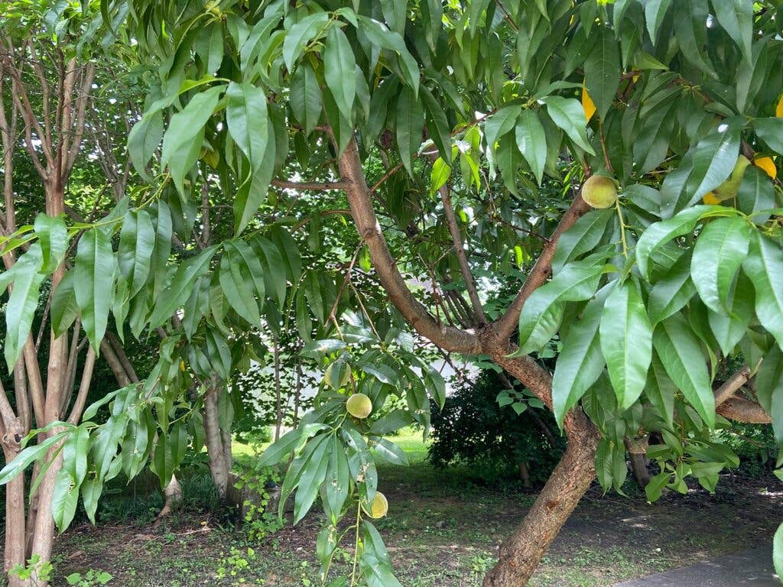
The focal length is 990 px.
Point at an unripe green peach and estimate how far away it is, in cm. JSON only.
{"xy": [732, 180], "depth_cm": 120.8}
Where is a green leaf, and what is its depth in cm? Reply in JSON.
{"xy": [579, 358], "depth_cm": 97.6}
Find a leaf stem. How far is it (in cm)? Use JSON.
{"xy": [622, 228], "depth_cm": 110.1}
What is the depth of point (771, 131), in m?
1.115
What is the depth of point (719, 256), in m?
0.915
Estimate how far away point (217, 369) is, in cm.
146.2
